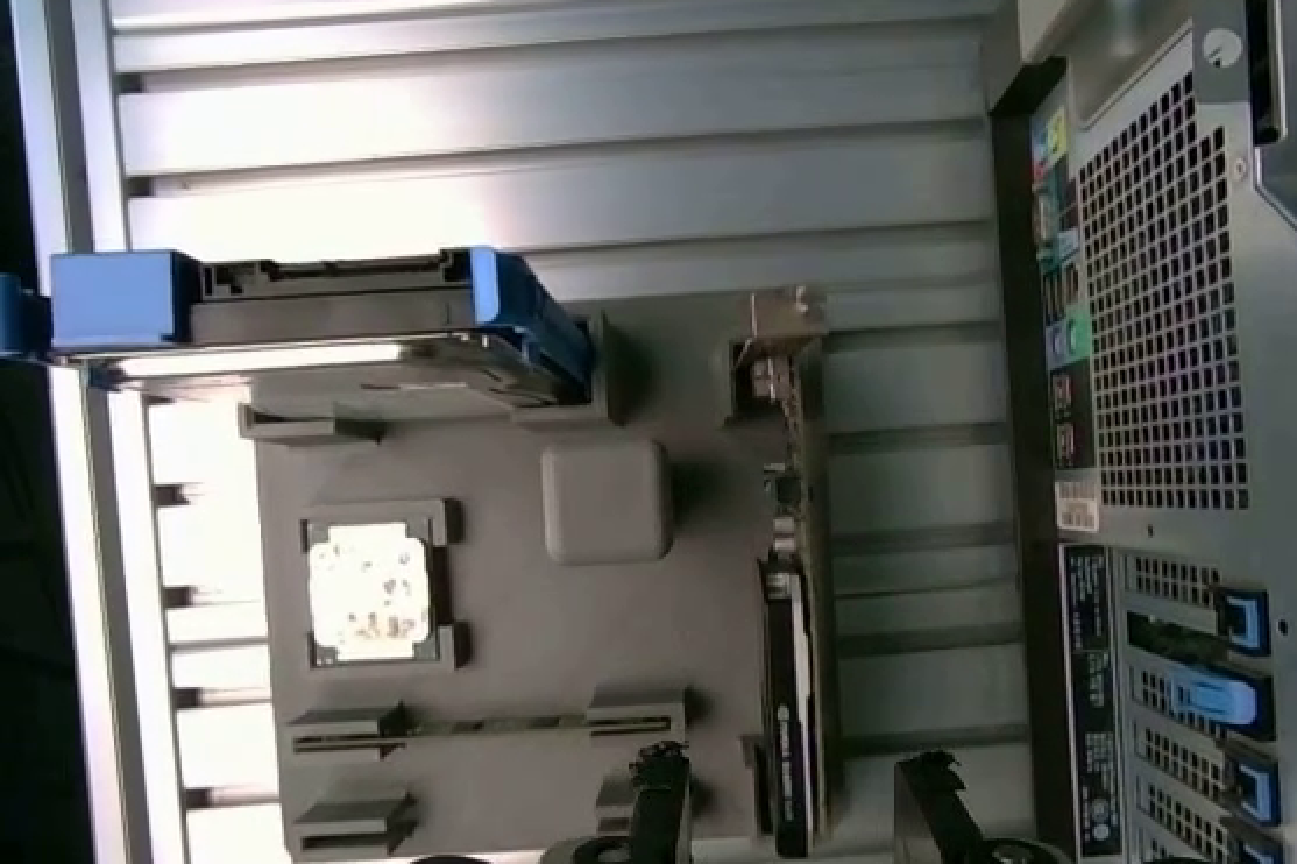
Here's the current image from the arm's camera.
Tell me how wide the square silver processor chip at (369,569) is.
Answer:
44 mm
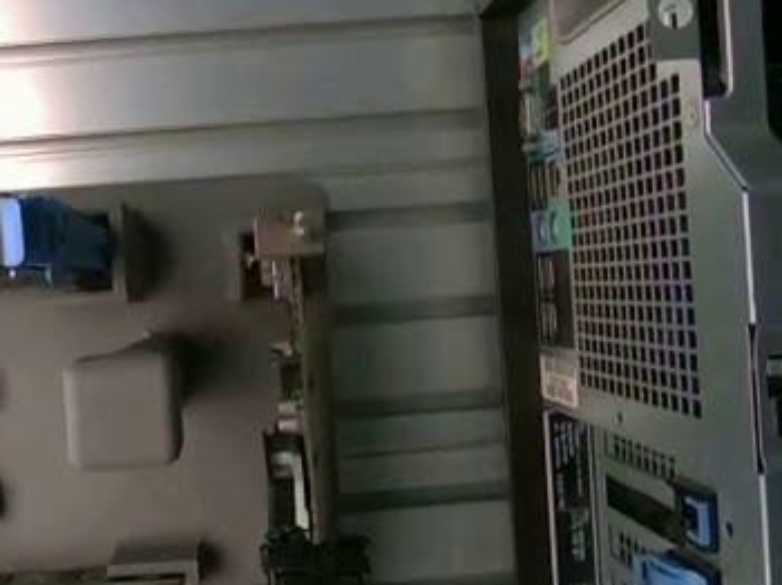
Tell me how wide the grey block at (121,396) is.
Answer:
29 mm
